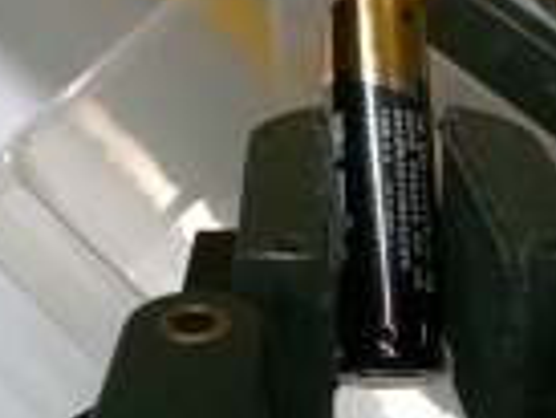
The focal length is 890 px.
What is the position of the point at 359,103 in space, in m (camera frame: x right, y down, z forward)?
(0.009, -0.011, 0.091)

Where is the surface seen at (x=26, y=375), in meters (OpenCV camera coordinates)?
(-0.066, 0.043, 0.238)

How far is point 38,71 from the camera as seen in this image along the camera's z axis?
273 millimetres

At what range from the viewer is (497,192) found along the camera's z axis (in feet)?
0.246

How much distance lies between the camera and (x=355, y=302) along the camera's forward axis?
0.280 ft

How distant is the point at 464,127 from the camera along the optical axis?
8.8 cm

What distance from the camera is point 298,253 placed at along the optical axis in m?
0.068

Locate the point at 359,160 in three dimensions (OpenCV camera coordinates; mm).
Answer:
(8, -5, 89)

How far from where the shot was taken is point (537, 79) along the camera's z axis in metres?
0.247

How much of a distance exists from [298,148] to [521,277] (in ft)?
0.085

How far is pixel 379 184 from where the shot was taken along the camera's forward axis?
0.088m

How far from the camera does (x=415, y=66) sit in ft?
0.306

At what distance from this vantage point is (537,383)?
71 mm
